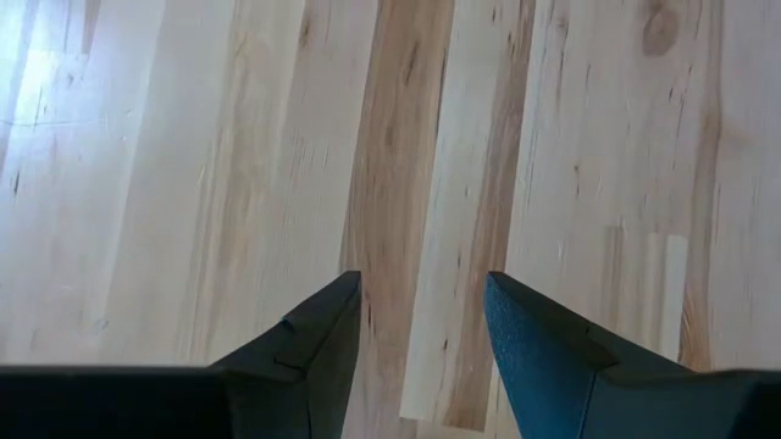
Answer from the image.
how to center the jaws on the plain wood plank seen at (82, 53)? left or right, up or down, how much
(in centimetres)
20.7 cm to the left, 7.2 cm up
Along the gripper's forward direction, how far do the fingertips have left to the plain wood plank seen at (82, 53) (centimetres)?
about 17.2 cm
